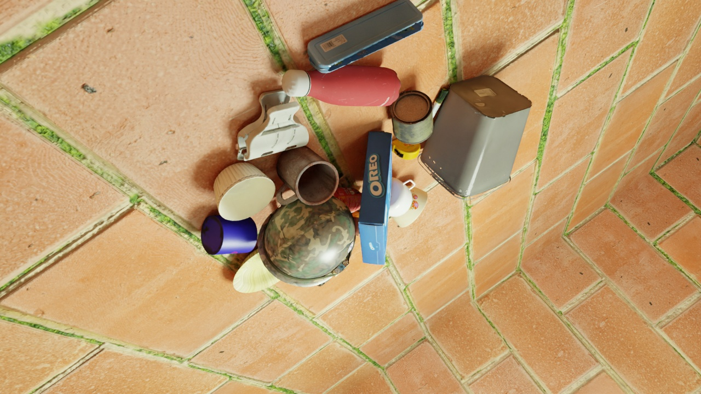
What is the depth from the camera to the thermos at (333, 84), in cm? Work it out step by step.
Edges: (281, 85), (400, 85)
Actual span across the view ≈ 21.2 cm
Span in the image = 400 - 281 = 119 px
Focal length ≈ 500 px
Depth = focal length * actual span / span in the image = 500 * 21.2 / 119 = 89.1 cm
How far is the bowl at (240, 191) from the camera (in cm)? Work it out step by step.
Edges: (213, 189), (275, 189)
Actual span across the view ≈ 11.8 cm
Span in the image = 275 - 213 = 62 px
Depth = focal length * actual span / span in the image = 500 * 11.8 / 62 = 95.2 cm
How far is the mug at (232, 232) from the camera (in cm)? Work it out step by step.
Edges: (200, 235), (257, 235)
Actual span across the view ≈ 11.6 cm
Span in the image = 257 - 200 = 57 px
Depth = focal length * actual span / span in the image = 500 * 11.6 / 57 = 101.8 cm
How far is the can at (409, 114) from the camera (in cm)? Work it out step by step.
Edges: (411, 90), (411, 144)
Actual span across the view ≈ 11.5 cm
Span in the image = 144 - 90 = 54 px
Depth = focal length * actual span / span in the image = 500 * 11.5 / 54 = 106.5 cm
